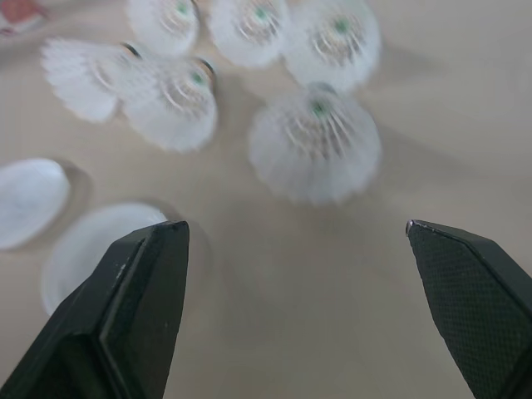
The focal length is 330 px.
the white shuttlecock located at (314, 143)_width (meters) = 0.08
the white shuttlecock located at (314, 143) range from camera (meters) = 0.20
